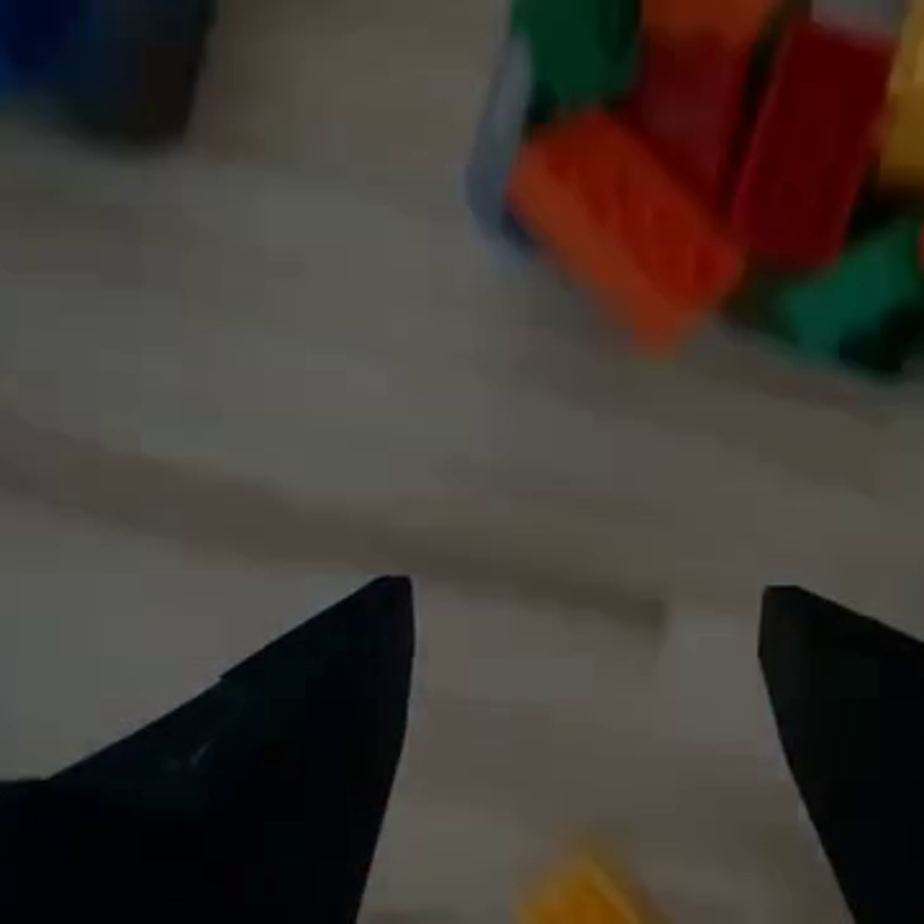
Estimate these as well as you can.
**Question:** Is the orange brick at (627, 229) found to the left or right of the yellow-orange block at (917, 88) in this wrist-cam image?
**Answer:** left

**Question:** Is the orange brick at (627, 229) narrow enough for fingers limited to a 0.7 in opening? Return a boolean.
**Answer:** false

**Question:** Toward the orange brick at (627, 229) in the image: is the yellow-orange block at (917, 88) moved up or down?
**Answer:** down

